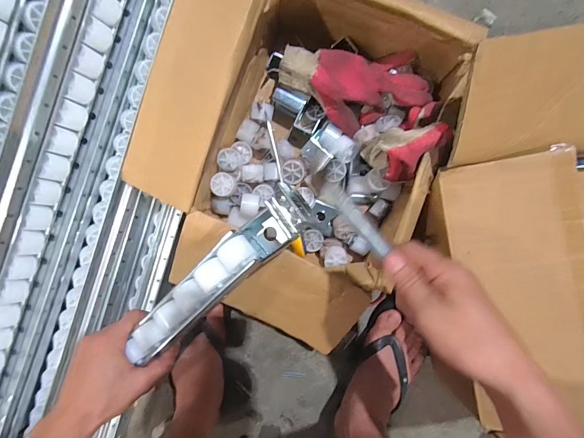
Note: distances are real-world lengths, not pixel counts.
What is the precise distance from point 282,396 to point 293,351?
0.285 ft

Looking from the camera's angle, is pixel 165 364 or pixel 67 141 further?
pixel 67 141

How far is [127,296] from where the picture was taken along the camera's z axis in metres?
0.492

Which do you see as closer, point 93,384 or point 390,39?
point 93,384

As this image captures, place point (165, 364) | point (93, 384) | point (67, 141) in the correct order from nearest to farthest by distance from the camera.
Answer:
point (93, 384)
point (165, 364)
point (67, 141)

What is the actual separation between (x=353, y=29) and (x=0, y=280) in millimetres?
594

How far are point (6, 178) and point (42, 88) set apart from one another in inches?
4.52

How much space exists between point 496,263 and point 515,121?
0.165 m

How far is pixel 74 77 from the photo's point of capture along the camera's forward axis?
15.30 inches

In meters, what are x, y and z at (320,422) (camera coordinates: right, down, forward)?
(0.049, 0.356, 0.535)

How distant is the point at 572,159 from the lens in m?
0.336

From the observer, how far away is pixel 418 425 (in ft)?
1.749

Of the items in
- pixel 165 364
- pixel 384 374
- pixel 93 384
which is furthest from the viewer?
pixel 384 374

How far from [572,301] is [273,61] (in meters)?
0.480

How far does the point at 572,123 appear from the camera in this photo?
1.162 feet

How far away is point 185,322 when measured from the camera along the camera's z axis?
13.04 inches

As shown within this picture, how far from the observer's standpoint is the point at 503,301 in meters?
0.359

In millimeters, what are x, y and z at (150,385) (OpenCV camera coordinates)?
(-157, 185, 340)

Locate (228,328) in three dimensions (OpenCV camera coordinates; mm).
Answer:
(-107, 186, 520)

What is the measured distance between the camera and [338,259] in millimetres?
457

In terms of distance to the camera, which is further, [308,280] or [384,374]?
[384,374]

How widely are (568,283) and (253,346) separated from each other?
444 millimetres

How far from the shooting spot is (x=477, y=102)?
32.1 centimetres
